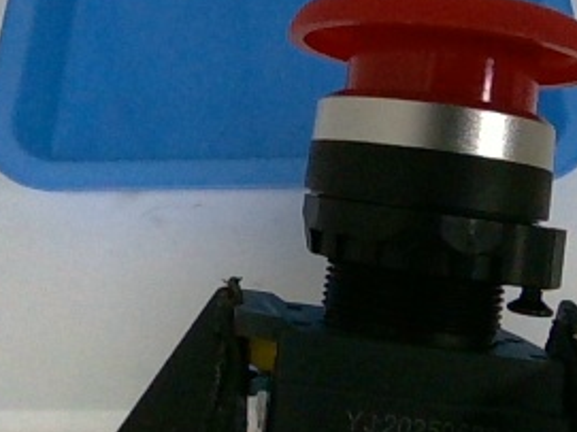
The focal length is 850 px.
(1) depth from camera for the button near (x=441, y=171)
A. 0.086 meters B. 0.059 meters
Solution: A.
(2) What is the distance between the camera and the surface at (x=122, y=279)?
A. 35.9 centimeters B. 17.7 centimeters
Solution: A.
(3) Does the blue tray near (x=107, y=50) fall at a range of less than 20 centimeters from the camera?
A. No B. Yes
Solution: A.
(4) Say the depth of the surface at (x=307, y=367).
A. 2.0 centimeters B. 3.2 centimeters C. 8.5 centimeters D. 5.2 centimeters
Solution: C.
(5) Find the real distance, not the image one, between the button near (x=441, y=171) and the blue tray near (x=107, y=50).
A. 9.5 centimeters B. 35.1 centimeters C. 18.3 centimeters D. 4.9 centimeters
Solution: B.
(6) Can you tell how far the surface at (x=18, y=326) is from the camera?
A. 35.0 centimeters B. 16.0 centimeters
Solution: A.
